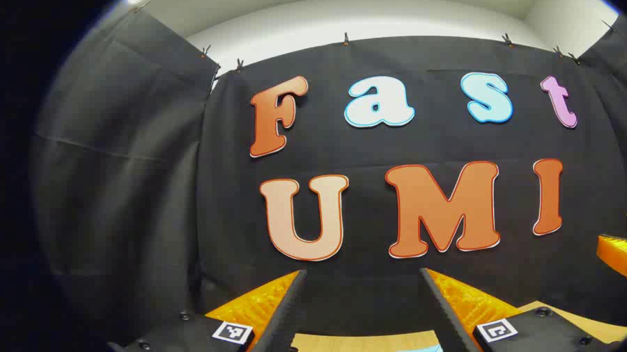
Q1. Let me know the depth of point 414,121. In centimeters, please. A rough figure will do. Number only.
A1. 65

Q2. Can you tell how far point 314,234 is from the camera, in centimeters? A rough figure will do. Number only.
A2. 69

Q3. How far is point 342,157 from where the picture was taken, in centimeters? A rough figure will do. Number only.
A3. 71

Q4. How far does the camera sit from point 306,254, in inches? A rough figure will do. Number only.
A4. 27

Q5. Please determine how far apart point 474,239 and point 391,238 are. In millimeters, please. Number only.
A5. 258

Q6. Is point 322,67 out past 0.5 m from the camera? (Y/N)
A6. Y

